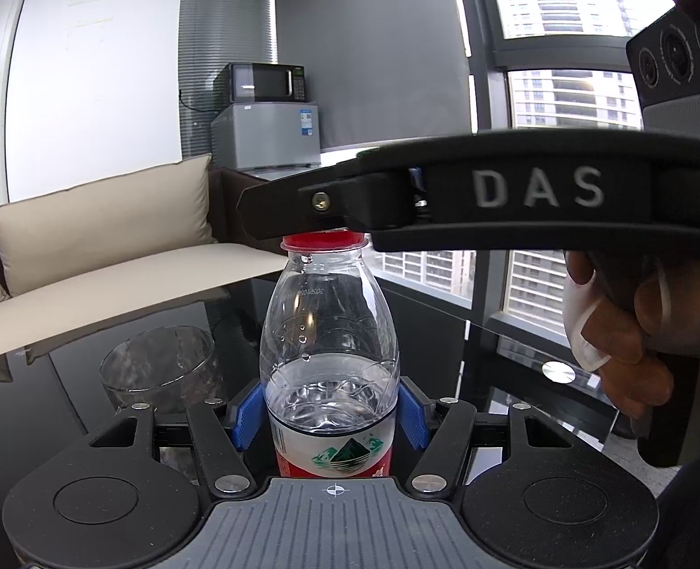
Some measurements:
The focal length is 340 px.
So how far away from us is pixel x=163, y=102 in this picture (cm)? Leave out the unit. 126.4
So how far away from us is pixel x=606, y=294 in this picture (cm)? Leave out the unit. 10.1
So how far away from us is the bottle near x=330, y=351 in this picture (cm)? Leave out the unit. 12.4
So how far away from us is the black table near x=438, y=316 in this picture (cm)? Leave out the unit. 45.0
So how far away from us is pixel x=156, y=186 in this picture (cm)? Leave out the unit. 110.2
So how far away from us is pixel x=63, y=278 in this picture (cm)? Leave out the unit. 92.9
